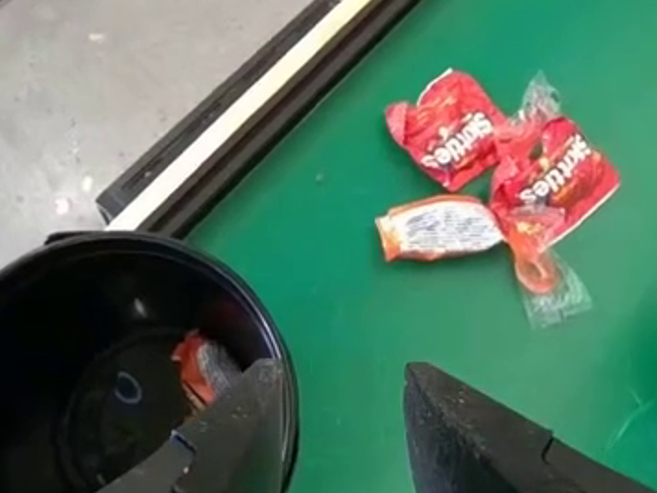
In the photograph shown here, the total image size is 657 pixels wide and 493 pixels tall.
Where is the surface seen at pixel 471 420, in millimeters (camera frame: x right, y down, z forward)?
(19, 23, 80)

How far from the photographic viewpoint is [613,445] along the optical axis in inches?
13.64

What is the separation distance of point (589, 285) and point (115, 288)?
0.28m

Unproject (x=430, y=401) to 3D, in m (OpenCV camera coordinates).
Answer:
(0.015, 0.023, 0.088)

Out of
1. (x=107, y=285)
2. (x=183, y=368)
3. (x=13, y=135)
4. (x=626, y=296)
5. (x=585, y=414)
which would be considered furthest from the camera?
(x=13, y=135)

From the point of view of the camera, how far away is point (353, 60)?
1.389 feet

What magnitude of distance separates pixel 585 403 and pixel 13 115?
1.34 meters

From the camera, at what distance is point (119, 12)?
141.9 centimetres

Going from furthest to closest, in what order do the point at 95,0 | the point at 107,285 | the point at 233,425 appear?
1. the point at 95,0
2. the point at 107,285
3. the point at 233,425

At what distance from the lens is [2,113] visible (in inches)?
51.55

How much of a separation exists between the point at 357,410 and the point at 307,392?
31 millimetres

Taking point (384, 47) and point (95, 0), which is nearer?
point (384, 47)

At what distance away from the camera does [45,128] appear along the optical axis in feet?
4.28

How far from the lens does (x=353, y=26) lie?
426mm

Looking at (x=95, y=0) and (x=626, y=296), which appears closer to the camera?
(x=626, y=296)

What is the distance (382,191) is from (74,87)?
1.18 meters

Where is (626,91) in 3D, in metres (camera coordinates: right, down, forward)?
(0.204, -0.106, 0.430)

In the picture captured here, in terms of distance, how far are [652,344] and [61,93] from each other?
4.328 feet

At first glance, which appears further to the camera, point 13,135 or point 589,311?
point 13,135

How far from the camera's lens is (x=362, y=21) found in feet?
1.40

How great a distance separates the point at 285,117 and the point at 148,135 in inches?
39.52

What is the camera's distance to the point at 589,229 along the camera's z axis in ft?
1.29

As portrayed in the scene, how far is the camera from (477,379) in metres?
0.35
